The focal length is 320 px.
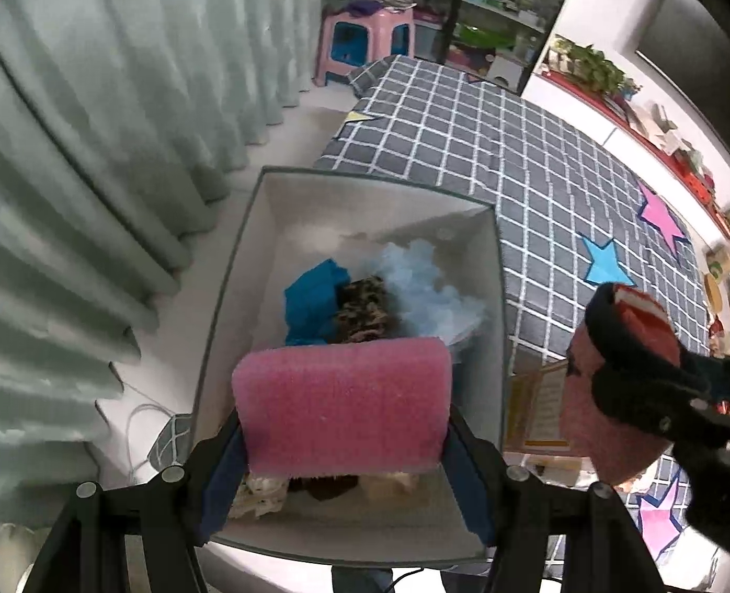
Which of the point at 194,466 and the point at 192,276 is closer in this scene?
the point at 194,466

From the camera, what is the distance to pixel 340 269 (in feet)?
0.843

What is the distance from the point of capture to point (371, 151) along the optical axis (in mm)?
391

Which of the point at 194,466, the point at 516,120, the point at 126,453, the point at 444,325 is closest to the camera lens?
the point at 194,466

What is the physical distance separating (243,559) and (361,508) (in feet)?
2.268

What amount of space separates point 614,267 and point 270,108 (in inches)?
47.26

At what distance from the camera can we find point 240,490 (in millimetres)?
180

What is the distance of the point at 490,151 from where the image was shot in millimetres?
423

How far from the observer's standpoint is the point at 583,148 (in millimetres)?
472

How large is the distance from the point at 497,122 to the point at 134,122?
0.714 meters

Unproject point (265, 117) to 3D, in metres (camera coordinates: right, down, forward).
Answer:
(-0.368, -0.703, 1.068)

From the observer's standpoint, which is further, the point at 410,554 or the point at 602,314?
the point at 410,554

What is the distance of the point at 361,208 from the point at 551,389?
0.227m

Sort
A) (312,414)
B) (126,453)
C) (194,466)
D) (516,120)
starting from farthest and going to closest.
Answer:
1. (126,453)
2. (516,120)
3. (312,414)
4. (194,466)

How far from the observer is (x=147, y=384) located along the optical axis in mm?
743

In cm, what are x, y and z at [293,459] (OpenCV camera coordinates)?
(-2.3, 5.2, 9.2)

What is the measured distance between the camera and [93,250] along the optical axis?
52.7 centimetres

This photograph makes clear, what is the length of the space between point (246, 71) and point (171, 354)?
35.48 inches

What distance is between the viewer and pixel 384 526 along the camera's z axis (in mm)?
222

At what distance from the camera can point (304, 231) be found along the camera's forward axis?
328 millimetres

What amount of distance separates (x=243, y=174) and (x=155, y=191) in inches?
16.06

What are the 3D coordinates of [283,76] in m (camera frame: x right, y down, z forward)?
(-0.298, -0.876, 1.021)

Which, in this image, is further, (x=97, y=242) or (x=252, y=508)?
(x=97, y=242)
